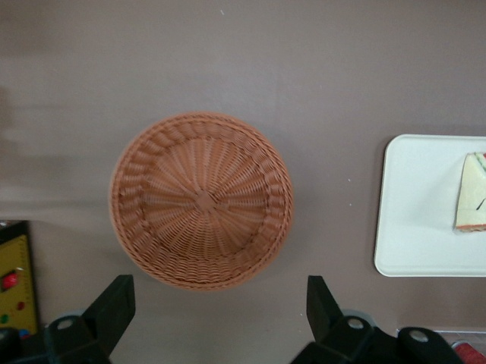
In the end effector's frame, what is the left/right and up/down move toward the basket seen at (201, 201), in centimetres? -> You'd move 6.1 cm to the left and 3.2 cm down.
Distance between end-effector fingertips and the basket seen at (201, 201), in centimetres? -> Close to 35.5 cm.
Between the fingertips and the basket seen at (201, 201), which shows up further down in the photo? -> The fingertips are further down in the photo.
